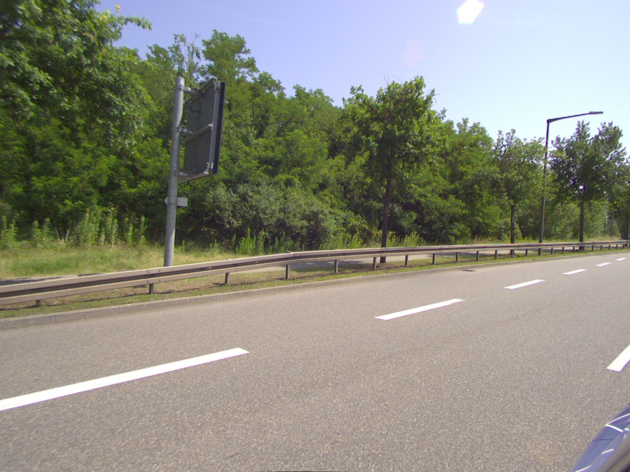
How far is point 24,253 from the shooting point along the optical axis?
13.0 metres

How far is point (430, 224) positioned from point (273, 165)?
12.5 metres

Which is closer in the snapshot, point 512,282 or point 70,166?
point 512,282

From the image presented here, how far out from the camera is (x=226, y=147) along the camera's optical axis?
1939 centimetres

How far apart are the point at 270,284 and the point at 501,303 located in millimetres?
5273

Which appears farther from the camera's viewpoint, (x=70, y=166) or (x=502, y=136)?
(x=502, y=136)

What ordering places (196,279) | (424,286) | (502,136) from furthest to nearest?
(502,136) → (424,286) → (196,279)

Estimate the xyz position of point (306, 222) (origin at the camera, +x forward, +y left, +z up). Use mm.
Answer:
(17609, 415, 580)

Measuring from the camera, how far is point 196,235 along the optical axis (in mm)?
18622

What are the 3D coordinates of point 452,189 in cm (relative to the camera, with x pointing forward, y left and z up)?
(2712, -944, 310)

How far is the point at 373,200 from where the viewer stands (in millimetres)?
24471

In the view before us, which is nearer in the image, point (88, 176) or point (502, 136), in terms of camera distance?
point (88, 176)

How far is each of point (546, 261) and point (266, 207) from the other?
14.6 metres

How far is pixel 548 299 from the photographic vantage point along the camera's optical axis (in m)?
9.22

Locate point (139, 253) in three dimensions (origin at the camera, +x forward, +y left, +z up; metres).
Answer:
(13.16, 5.99, -0.59)

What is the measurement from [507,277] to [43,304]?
13.0 meters

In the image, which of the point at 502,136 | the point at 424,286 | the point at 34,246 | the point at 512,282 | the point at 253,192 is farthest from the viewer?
the point at 502,136

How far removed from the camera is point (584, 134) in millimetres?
30593

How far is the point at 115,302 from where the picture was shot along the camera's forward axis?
7184mm

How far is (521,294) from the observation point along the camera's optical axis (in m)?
9.80

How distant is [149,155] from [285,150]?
22.7 feet

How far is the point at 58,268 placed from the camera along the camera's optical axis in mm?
10850

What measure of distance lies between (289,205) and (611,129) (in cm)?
2522
